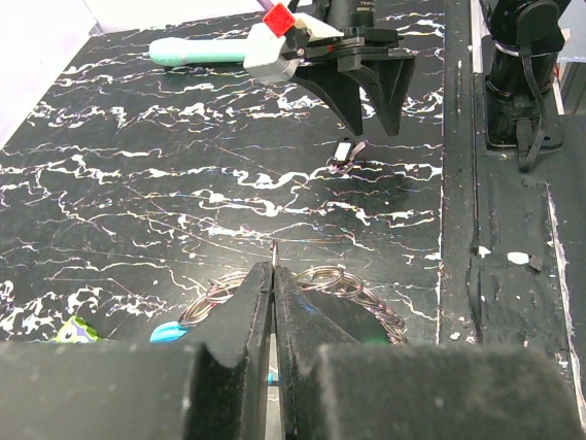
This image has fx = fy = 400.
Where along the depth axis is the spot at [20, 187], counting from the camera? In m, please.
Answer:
0.594
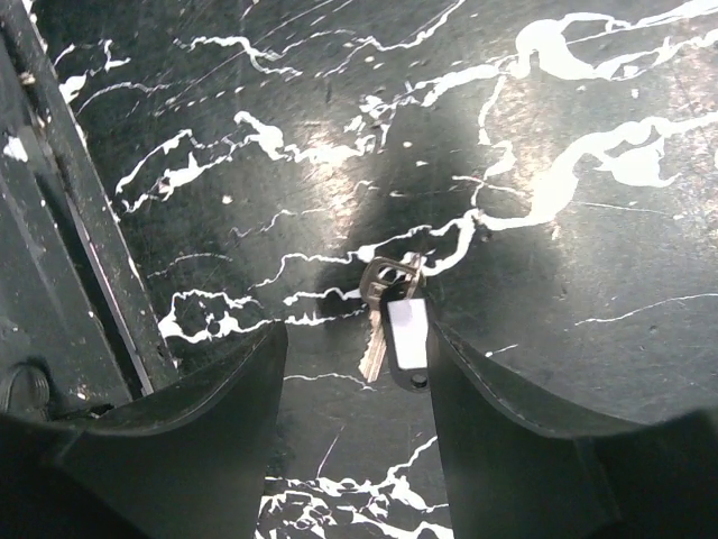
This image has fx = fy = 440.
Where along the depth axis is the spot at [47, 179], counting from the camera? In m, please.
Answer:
0.195
